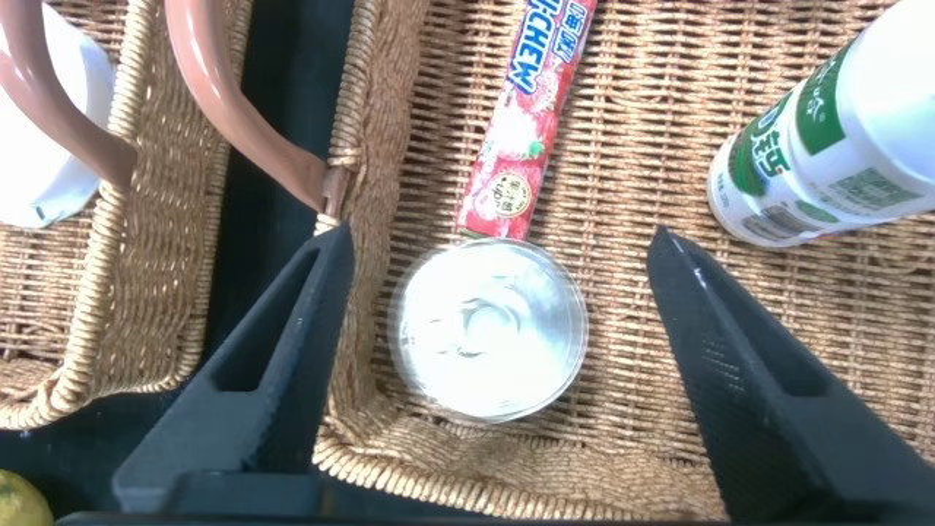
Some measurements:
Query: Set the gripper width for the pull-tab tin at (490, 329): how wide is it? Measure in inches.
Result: Roughly 2.8 in
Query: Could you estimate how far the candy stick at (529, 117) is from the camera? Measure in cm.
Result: Roughly 20.2 cm
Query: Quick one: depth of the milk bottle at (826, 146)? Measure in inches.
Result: Roughly 5.0 in
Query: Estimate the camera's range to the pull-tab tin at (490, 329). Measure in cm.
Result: Roughly 17.7 cm
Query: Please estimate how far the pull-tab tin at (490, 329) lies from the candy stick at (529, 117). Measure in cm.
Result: Roughly 9.2 cm
